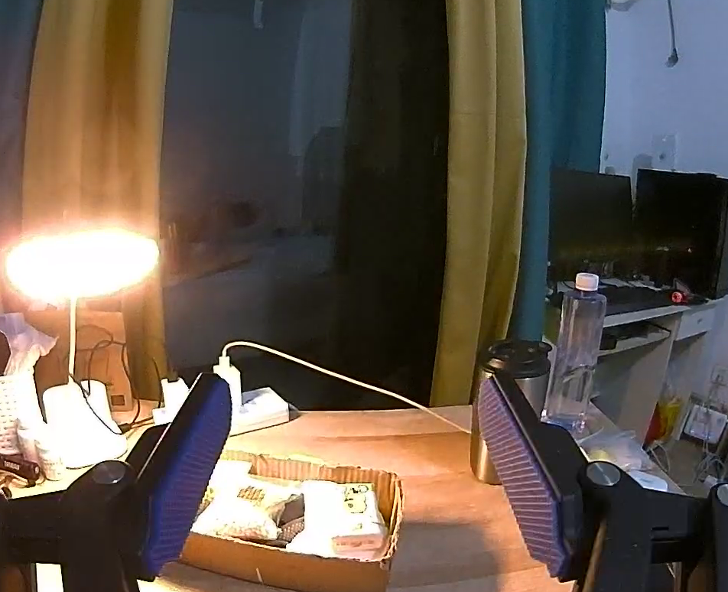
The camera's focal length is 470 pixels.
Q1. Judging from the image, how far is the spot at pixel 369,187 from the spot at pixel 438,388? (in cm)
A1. ~53.1 cm

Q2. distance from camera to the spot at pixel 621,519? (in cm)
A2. ~6.8 cm

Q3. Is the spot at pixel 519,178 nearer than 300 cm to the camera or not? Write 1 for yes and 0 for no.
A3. 1

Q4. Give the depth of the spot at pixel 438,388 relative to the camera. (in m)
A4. ~1.157 m

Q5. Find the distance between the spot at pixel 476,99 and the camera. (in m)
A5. ~0.980 m

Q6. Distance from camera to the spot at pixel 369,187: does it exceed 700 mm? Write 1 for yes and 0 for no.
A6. 1

